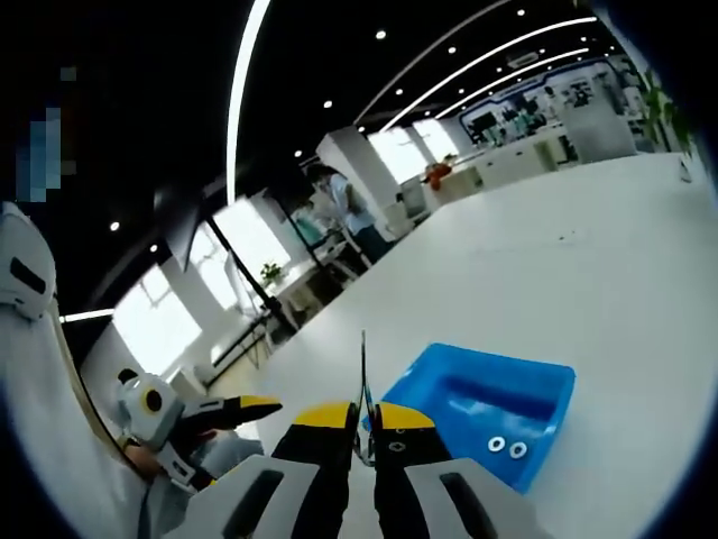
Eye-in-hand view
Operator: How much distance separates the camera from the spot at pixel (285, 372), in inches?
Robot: 21.3 in.
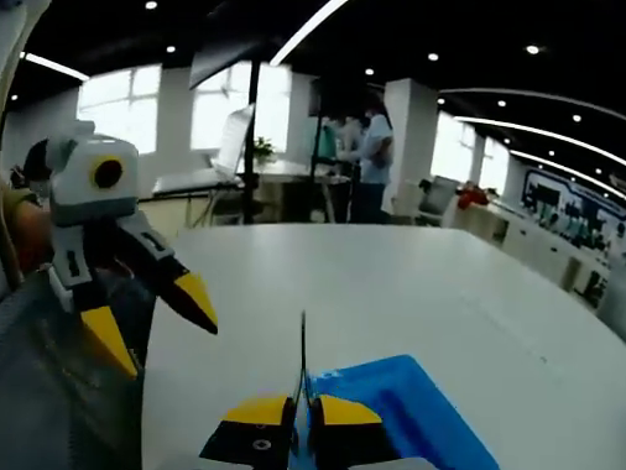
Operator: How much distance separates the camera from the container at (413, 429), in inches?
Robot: 7.5 in.
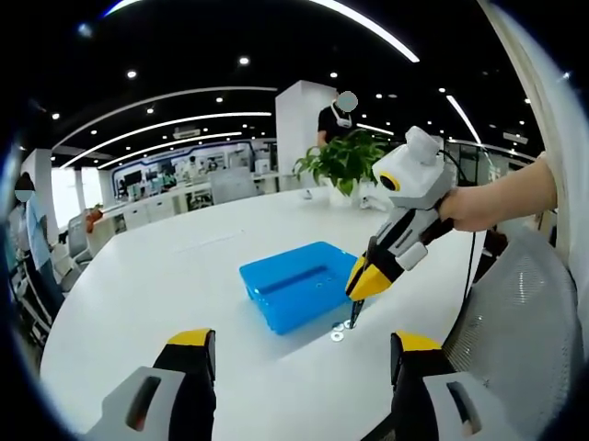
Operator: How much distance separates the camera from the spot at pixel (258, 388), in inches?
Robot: 6.2 in.
